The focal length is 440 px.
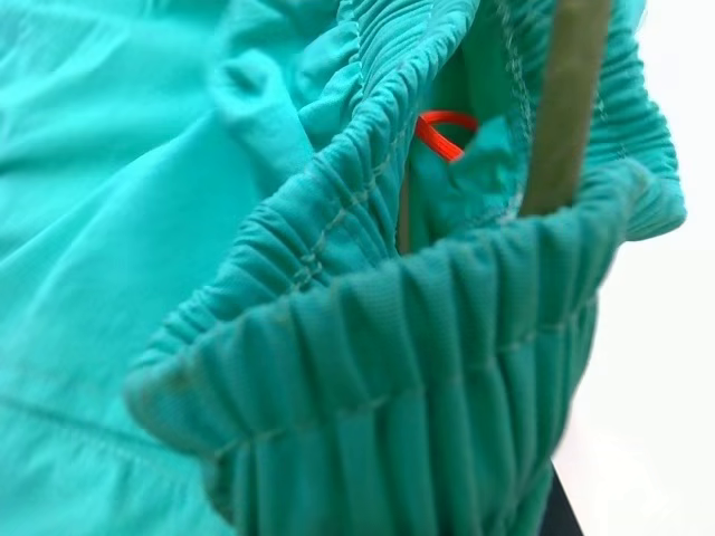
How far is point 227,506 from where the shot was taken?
0.066m

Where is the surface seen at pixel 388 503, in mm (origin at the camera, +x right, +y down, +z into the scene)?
(5, 34, 63)

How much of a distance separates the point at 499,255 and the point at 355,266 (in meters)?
0.029

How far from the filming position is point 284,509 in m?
0.063

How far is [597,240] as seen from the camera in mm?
66

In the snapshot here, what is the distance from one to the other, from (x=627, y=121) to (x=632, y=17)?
38 mm

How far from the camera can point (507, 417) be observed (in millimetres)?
65

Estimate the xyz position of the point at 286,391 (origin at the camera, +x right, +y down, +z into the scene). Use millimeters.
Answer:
(-9, 17, 61)

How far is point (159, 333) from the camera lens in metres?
0.073

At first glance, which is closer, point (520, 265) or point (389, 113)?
point (520, 265)

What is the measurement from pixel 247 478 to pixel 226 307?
0.090 feet

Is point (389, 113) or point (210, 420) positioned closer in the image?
point (210, 420)

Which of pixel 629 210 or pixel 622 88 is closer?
pixel 629 210

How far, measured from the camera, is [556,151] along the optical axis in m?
0.082

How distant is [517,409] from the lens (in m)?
0.066

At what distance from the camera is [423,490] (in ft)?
0.206

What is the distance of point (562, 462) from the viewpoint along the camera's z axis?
0.537 ft

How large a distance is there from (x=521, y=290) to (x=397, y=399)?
24mm

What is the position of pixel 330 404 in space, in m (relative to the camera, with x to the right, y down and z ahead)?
(-0.003, 0.019, 0.062)

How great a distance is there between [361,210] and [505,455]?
48mm
